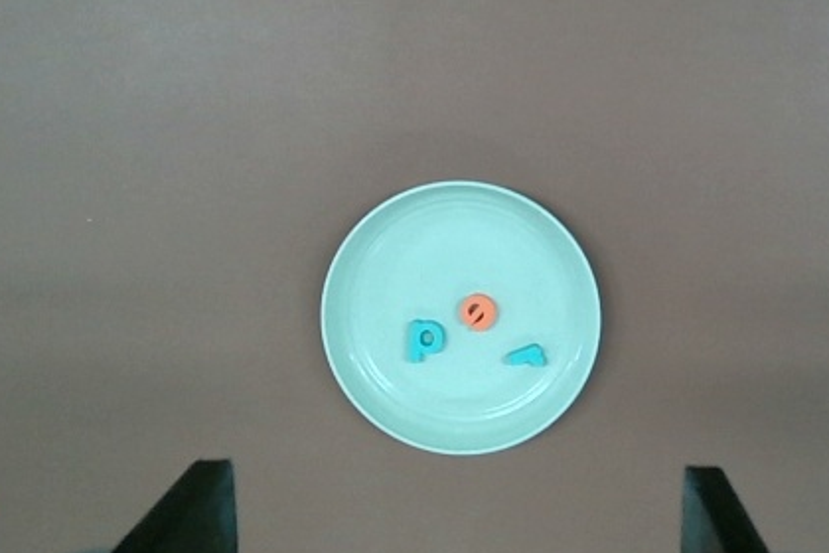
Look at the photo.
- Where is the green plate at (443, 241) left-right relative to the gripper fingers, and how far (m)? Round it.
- It comes to 0.04m left.
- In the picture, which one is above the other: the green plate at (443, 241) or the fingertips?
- In the picture, the green plate at (443, 241) is above the fingertips.
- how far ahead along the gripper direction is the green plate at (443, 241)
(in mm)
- Approx. 390mm.
